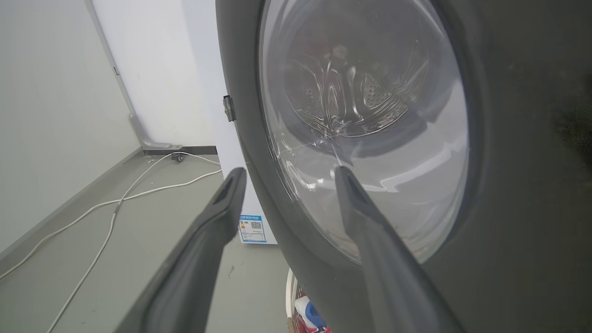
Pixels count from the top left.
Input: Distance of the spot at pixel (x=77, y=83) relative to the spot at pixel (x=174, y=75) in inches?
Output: 14.1
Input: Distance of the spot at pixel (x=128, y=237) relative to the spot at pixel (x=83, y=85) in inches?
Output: 25.1
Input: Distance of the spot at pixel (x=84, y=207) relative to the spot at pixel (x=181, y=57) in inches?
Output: 29.5
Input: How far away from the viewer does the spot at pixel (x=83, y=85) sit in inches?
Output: 34.3
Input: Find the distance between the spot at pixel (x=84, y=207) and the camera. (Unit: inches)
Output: 35.8
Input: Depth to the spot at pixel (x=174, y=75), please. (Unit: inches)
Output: 39.7
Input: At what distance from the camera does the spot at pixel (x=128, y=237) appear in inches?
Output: 30.0
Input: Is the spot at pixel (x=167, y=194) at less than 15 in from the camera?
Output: No.
